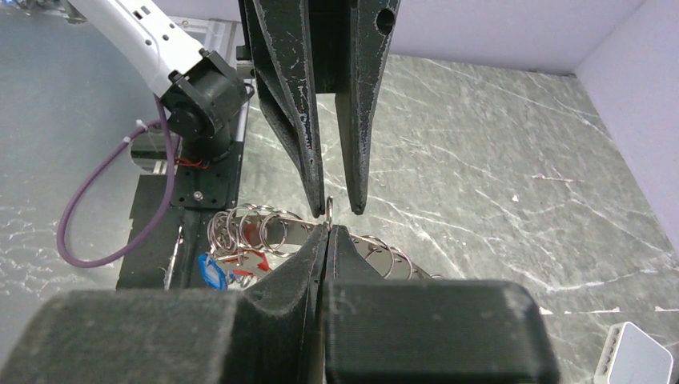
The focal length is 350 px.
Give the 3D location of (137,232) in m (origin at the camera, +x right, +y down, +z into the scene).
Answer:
(-0.256, 0.052, 0.423)

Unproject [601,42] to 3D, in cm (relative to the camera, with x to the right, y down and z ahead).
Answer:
(55.1, -31.8, 73.9)

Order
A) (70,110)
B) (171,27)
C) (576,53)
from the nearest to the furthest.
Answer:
(171,27) < (70,110) < (576,53)

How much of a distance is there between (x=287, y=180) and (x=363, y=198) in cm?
36.1

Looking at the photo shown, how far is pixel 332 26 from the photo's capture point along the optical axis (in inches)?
6.31

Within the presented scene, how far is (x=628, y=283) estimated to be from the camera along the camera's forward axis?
20.50 inches

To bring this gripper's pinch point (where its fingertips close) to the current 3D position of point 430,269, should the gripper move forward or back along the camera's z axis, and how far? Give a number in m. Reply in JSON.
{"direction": "forward", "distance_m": 0.324}

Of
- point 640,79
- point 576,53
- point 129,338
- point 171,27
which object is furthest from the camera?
point 576,53

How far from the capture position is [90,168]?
455mm

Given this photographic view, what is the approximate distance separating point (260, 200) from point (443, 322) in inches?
18.35

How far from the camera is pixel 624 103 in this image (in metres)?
0.68

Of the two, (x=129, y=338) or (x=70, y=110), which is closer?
(x=129, y=338)

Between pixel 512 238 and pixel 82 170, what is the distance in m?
0.61

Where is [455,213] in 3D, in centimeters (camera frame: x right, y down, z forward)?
(16.6, 3.5, 52.8)

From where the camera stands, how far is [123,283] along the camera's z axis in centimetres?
39.1

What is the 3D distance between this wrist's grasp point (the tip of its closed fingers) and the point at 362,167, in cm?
3.1

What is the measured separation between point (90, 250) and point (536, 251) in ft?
1.96

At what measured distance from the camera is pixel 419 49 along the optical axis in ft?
2.37

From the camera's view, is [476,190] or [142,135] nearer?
[142,135]

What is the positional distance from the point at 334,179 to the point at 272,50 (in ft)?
1.27

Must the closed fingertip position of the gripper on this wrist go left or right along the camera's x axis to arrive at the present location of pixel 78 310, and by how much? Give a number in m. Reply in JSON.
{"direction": "left", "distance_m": 0.020}

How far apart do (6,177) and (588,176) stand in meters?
0.88

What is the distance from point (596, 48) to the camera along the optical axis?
0.75m

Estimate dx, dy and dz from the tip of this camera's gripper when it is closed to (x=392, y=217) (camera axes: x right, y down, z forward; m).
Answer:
(0.074, 0.020, 0.356)

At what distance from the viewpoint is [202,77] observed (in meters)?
0.38

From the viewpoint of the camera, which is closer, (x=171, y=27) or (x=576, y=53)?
(x=171, y=27)

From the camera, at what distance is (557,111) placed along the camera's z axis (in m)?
0.70
